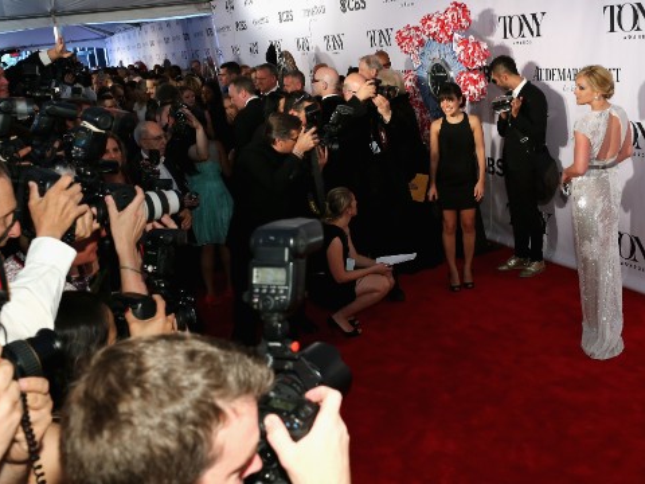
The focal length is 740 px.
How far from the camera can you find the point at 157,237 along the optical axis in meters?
2.52

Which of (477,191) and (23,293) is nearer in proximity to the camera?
(23,293)

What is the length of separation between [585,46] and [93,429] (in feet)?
15.2

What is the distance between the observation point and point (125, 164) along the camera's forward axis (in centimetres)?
373

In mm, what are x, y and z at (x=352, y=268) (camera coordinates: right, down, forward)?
(183, 158, 4434)

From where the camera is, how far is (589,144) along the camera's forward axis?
3.65 metres

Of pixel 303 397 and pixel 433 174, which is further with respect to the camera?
pixel 433 174

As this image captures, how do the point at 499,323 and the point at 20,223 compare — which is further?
the point at 499,323

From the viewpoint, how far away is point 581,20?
485 cm

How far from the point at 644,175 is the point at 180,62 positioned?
12013mm

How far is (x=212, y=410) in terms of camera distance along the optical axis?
99cm

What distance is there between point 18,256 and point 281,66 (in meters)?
5.26

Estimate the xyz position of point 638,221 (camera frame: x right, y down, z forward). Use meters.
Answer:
(2.03, -0.13, 4.65)

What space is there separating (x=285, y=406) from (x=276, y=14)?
361 inches

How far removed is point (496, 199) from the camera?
19.9 ft

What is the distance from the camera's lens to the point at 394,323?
15.1ft

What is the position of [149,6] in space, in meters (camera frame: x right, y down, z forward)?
(-2.68, -3.66, 11.53)

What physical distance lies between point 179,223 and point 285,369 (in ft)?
10.1

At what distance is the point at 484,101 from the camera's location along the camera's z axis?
590 centimetres

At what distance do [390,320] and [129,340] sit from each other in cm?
369

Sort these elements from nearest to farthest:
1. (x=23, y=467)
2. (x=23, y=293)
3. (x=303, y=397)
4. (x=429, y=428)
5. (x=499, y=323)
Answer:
(x=303, y=397), (x=23, y=467), (x=23, y=293), (x=429, y=428), (x=499, y=323)

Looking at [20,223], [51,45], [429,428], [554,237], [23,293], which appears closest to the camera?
[23,293]

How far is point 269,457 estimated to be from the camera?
48.0 inches
